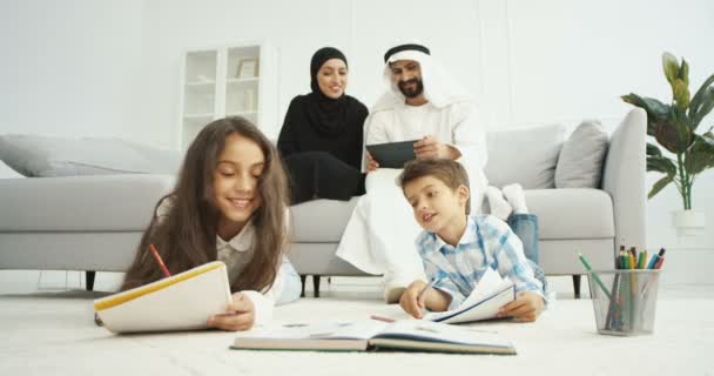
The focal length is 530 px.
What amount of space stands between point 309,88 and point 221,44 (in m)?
0.91

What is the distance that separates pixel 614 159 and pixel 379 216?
40.6 inches

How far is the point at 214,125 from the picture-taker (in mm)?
1294

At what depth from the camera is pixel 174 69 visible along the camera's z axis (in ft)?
17.5

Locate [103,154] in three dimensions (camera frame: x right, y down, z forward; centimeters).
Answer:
(-117, -15, 243)

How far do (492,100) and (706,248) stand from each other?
1.88 meters

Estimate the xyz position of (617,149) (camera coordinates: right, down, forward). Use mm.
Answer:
(1095, -161, 2225)

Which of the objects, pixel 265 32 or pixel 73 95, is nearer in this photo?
pixel 73 95

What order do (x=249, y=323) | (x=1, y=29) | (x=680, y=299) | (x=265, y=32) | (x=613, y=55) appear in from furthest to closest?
(x=265, y=32), (x=613, y=55), (x=1, y=29), (x=680, y=299), (x=249, y=323)

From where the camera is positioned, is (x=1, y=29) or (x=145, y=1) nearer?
(x=1, y=29)

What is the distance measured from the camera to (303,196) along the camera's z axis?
236 centimetres

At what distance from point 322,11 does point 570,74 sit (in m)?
2.30

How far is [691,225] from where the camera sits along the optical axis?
3.29 m

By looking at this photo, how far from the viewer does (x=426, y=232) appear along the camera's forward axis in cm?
150

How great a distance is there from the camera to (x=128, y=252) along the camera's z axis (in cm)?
213

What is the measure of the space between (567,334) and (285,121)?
7.11ft

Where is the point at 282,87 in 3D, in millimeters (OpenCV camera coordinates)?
(-706, -950, 5000)

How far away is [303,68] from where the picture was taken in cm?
497

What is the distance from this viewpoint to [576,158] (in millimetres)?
2469

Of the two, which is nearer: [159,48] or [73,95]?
[73,95]

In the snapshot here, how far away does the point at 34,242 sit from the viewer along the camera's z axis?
2193mm

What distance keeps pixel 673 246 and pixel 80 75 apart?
474cm

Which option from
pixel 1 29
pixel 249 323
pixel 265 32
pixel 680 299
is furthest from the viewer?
pixel 265 32
